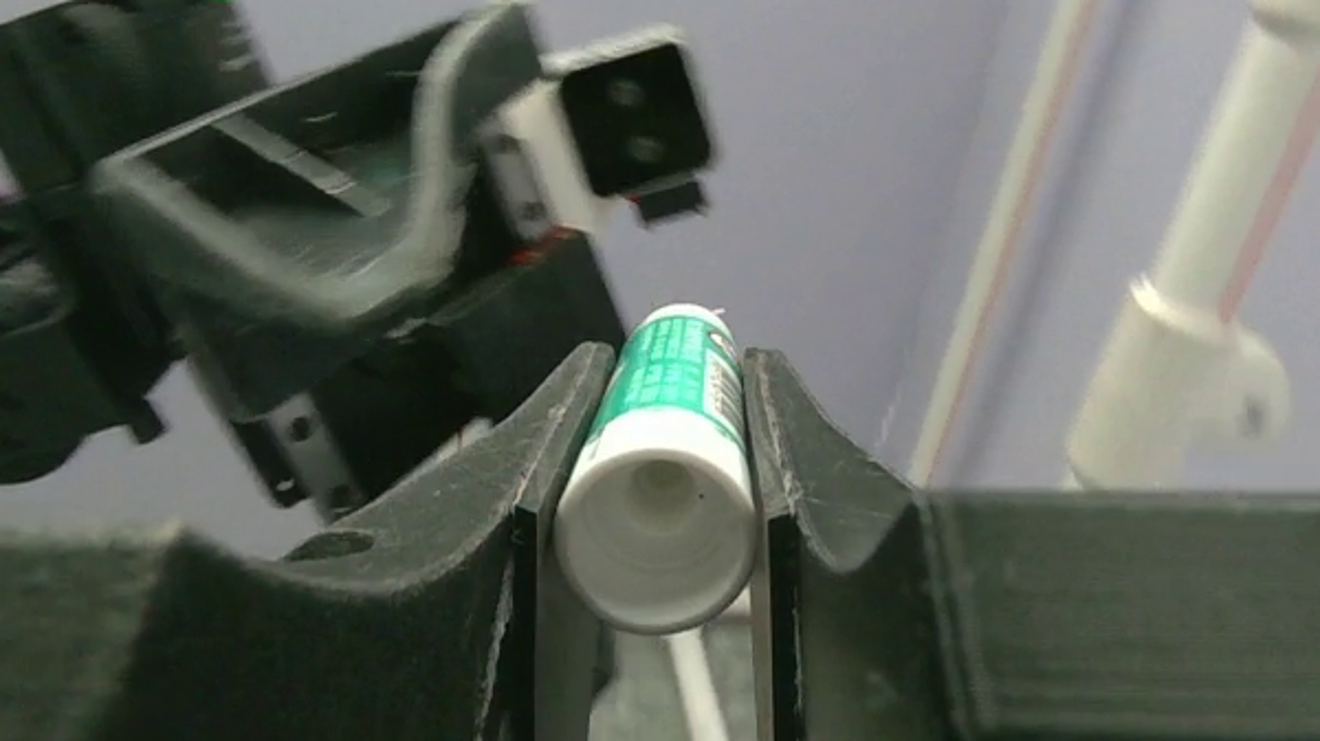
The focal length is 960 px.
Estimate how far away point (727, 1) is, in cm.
68.6
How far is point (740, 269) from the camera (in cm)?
78.3
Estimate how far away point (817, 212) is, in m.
0.787
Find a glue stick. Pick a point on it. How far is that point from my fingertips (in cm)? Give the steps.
Where the fingertips would meet: at (684, 368), depth ~ 14.9 cm
Glue stick: at (654, 517), depth ~ 9.8 cm
Forward = object depth - fingertip depth = 9.8 - 14.9 = -5.1 cm
Right of the fingertips ~ -0.1 cm
Down from the fingertips ~ 0.9 cm
Straight-line distance = sqrt(forward**2 + right**2 + down**2) = sqrt((-5.1)**2 + (-0.1)**2 + 0.9**2) = 5.2 cm
